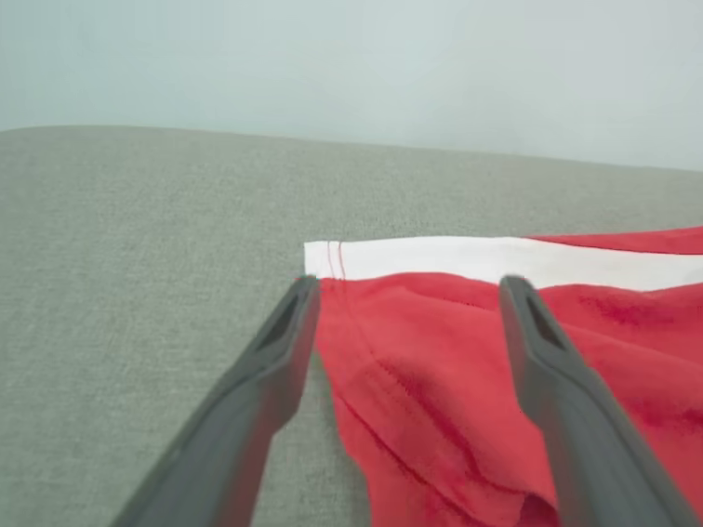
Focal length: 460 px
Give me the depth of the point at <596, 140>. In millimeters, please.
Estimated at 527 millimeters.
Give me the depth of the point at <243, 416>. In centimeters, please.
Roughly 7.4 centimeters.
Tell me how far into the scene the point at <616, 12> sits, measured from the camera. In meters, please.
It's 0.431 meters away.
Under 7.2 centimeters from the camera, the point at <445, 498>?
Nope
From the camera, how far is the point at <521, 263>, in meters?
The depth is 0.219 meters.
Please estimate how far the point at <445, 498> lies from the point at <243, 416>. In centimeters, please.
I get 9.3 centimeters.
